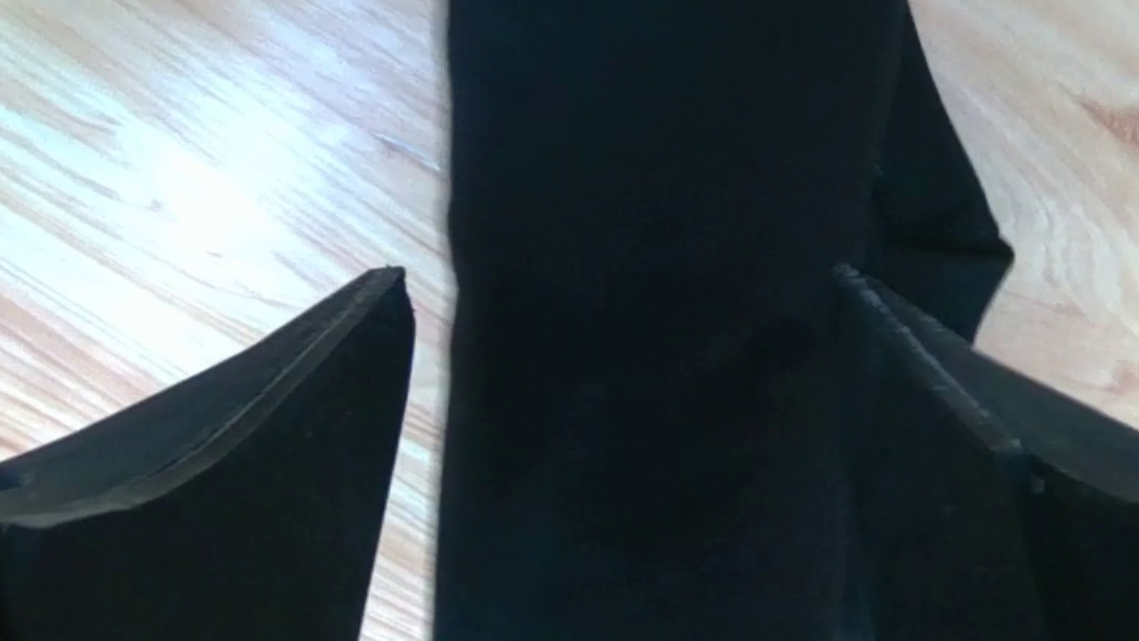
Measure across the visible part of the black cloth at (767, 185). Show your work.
Physical size ≈ 10.4 cm
Endpoints: (452, 178), (980, 191)
Apparent size = √((980 − 452)² + (191 − 178)²) = 528 px
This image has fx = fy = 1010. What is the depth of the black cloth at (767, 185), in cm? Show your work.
Distance from the camera = focal length × physical size ÷ apparent size = 1010 × 10.4 ÷ 528 = 19.9 cm
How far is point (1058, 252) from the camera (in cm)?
20.1
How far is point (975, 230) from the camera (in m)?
0.20
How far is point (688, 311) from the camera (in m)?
0.20
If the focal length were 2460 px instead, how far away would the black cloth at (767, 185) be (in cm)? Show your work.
Distance from the camera = focal length × physical size ÷ apparent size = 2460 × 10.4 ÷ 528 = 48.5 cm
